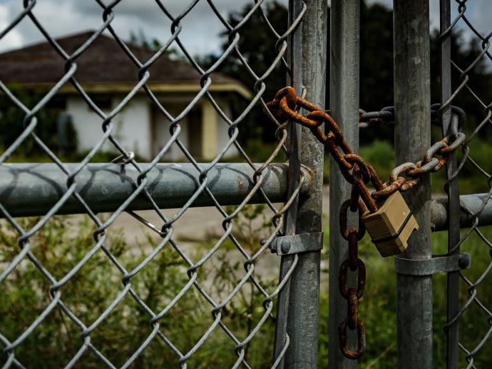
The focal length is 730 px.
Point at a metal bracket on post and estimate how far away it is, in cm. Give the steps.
Pixel: (432, 265)
Endpoints: (394, 268), (470, 260)
Size in pixels = √((470 − 394)² + (268 − 260)²) = 76 px
True size ≈ 8.7 cm
Depth = focal length × true size ÷ size in pixels = 730 × 8.7 ÷ 76 = 83.6 cm
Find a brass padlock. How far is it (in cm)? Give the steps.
Pixel: (391, 225)
Endpoints: (385, 256), (397, 190)
Size in pixels = √((397 − 385)² + (256 − 190)²) = 67 px
True size ≈ 6.9 cm
Depth = focal length × true size ÷ size in pixels = 730 × 6.9 ÷ 67 = 75.2 cm
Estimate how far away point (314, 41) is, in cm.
77.5
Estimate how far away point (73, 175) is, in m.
0.641
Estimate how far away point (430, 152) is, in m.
0.802
